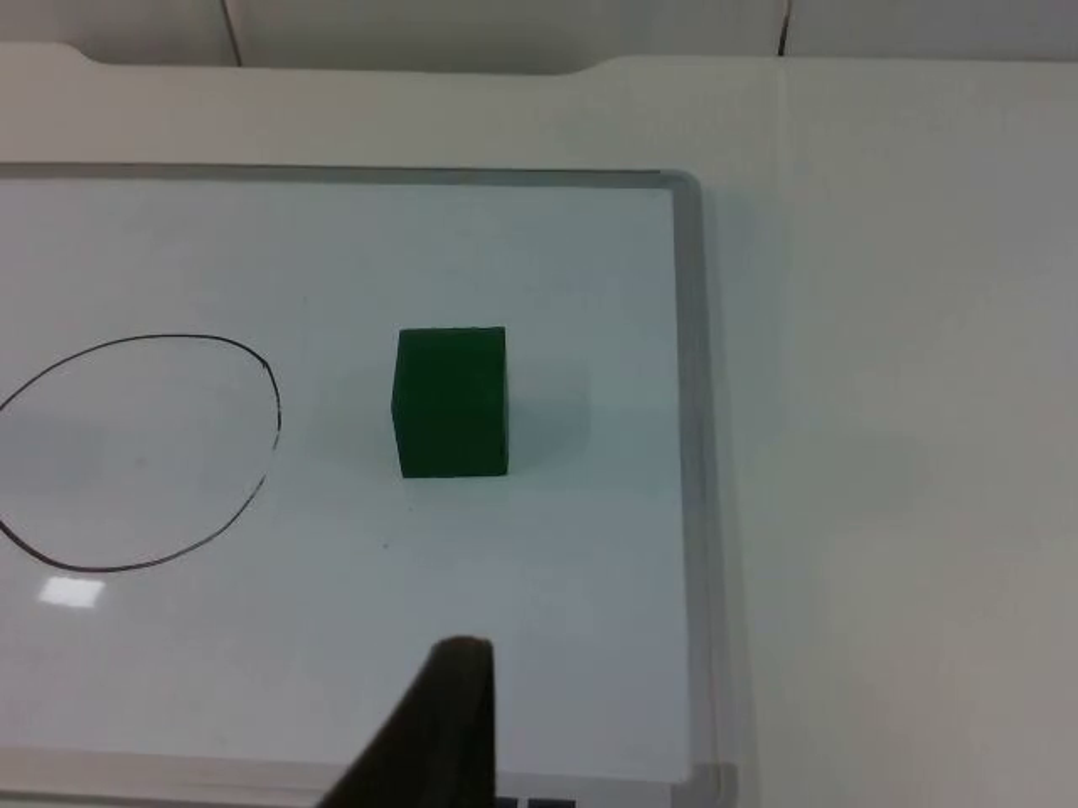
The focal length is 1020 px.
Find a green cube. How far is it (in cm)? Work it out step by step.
Location: (450, 403)
Edges: (447, 328), (451, 476)
Size in pixels = sqrt((451 - 447)^2 + (476 - 328)^2) = 148 px
Real size ≈ 6.7 cm
Depth = focal length * real size / size in pixels = 1020 * 6.7 / 148 = 46.2 cm
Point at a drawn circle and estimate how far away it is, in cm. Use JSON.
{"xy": [140, 441], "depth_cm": 49.4}
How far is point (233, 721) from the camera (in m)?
0.397
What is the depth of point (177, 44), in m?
0.760
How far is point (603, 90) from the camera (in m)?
0.691
